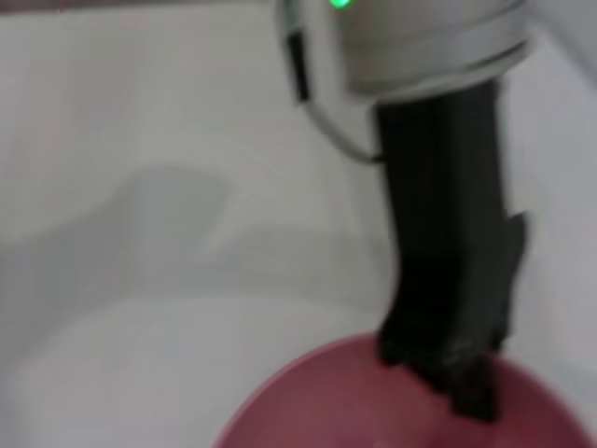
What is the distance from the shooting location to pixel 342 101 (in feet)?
1.582

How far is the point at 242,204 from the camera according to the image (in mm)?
401

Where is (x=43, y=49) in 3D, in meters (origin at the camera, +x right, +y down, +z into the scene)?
(-0.233, -0.157, 0.509)

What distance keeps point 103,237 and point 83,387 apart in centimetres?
10.5

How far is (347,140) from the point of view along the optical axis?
449 millimetres

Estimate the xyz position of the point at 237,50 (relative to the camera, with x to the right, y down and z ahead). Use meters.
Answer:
(-0.062, -0.160, 0.521)

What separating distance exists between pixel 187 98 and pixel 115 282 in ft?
0.614

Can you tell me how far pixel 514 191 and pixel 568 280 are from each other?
3.13 inches

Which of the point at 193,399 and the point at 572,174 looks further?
the point at 572,174

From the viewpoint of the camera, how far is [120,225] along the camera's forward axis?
38.4cm

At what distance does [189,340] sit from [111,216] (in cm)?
11.5

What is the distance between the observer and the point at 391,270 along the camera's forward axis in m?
0.370

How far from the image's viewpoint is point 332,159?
0.435 metres

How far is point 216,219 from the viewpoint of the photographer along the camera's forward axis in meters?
0.391

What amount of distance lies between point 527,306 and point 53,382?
0.923ft

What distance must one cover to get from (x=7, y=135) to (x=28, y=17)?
17.0 cm

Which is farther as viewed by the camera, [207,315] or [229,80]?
[229,80]

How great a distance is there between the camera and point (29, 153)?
42.5 centimetres

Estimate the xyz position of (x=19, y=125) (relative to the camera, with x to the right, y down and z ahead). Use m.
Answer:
(-0.223, -0.078, 0.445)

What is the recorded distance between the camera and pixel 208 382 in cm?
31.3
